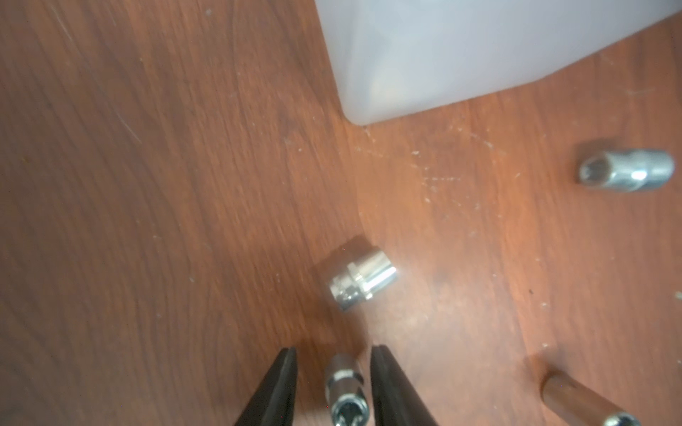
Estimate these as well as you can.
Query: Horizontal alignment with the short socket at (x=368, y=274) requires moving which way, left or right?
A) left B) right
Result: B
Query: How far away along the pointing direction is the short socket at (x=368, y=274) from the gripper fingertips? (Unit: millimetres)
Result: 13 millimetres
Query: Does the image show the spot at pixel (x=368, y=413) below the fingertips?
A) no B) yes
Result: B
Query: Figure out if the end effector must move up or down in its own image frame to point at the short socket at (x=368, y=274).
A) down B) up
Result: B
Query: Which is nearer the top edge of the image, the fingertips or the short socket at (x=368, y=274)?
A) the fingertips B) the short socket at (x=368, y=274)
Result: B
